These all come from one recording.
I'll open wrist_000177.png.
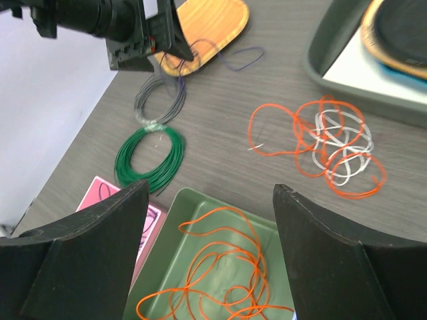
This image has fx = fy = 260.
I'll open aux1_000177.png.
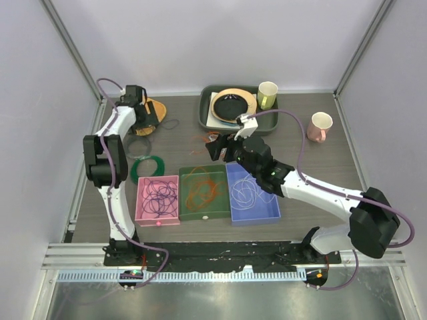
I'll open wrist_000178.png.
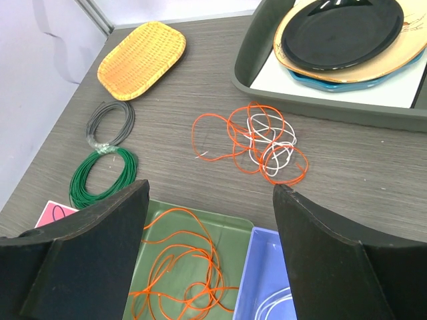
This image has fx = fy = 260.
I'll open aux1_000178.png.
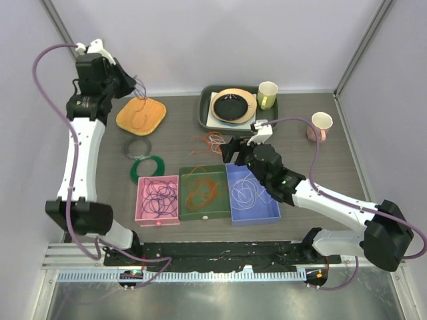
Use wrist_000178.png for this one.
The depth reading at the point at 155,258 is 37.5 centimeters.
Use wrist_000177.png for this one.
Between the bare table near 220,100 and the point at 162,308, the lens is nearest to the point at 162,308.
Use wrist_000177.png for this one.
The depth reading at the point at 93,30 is 31.7 centimeters.
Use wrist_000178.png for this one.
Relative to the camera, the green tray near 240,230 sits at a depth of 34.7 centimeters.
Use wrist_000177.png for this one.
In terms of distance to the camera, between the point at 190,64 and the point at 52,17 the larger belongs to the point at 190,64.
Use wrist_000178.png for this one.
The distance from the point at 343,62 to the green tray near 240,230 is 25.5 centimeters.
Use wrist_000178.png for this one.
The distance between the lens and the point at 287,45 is 38.0 centimeters.
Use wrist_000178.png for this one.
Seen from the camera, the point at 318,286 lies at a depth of 8.6 centimeters.
